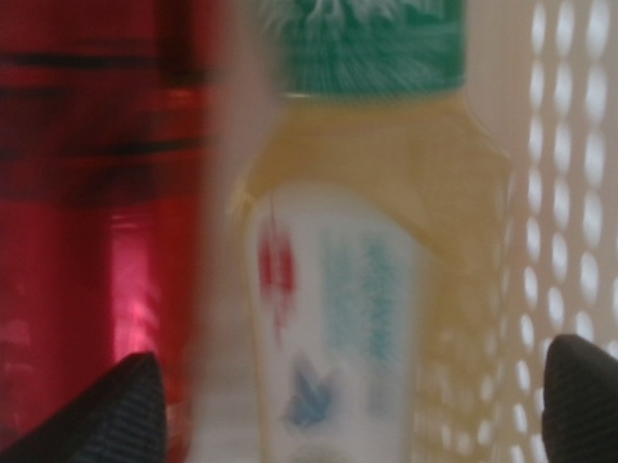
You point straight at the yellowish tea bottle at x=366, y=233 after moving 0.5 cm right and 0.6 cm up.
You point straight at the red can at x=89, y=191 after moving 7.7 cm left and 1.7 cm up.
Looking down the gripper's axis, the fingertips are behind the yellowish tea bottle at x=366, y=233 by 7.2 cm.
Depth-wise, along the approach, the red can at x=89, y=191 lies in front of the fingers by 7.7 cm.
